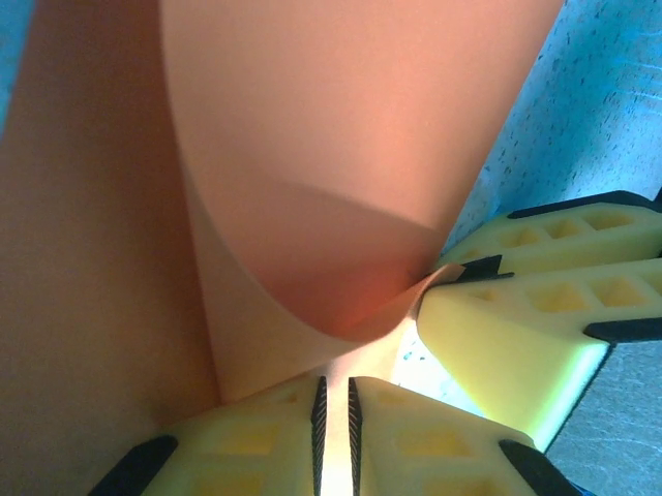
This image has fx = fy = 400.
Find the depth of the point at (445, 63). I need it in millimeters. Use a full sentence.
From the lens, the point at (445, 63) is about 78 mm away.
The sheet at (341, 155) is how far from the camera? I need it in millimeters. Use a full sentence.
The sheet at (341, 155) lies at roughly 69 mm from the camera.
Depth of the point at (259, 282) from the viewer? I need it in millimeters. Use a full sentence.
Looking through the camera, the point at (259, 282) is about 68 mm away.
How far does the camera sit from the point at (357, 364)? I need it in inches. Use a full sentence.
The camera is separated from the point at (357, 364) by 4.1 in.
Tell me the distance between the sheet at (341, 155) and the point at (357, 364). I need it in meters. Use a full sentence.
A string stretched from the sheet at (341, 155) to the point at (357, 364) would measure 0.058 m.
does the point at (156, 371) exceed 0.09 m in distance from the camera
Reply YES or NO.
NO
